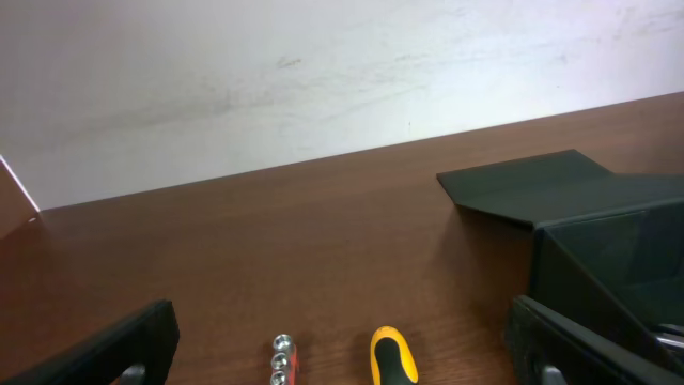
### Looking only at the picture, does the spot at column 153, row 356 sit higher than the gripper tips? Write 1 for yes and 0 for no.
0

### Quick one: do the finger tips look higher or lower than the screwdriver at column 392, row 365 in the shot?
Higher

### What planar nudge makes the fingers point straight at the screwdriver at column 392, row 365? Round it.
Right 1 in, down 5 in

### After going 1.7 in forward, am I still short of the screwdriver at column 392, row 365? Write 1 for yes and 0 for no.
1

